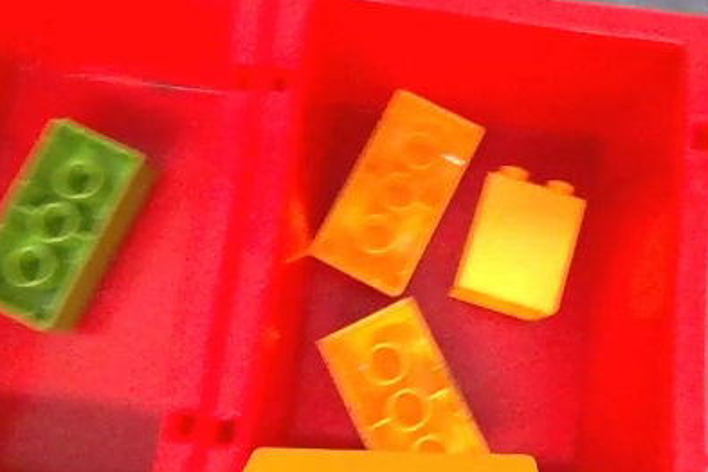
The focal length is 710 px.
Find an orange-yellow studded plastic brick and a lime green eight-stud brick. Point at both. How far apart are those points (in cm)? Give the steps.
Orange-yellow studded plastic brick: pixel (388, 211), depth ≈ 23.0 cm
Lime green eight-stud brick: pixel (60, 226), depth ≈ 23.1 cm
Gap in the image plane ≈ 10.8 cm
Depth gap = 23.1 - 23.0 = 0.1 cm
Straight-line distance = √(gap in the image plane² + depth gap²) = √(10.8² + 0.1²) = 10.8 cm
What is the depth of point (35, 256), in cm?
22.8
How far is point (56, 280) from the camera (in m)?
0.227
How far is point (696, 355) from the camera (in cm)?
17.3
